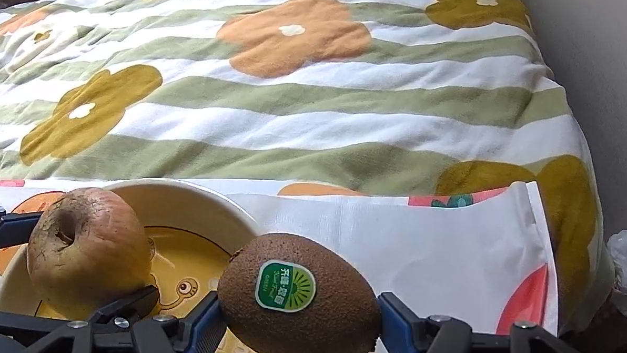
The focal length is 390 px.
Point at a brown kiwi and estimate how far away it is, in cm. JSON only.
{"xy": [298, 298], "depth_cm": 11.9}
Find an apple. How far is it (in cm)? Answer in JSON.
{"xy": [88, 251], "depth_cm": 17.2}
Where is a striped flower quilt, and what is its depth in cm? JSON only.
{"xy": [293, 92], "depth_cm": 59.4}
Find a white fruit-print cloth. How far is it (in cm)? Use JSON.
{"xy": [425, 241], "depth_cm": 22.7}
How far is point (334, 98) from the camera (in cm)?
57.7
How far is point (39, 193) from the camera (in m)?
0.288
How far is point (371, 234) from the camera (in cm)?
23.6
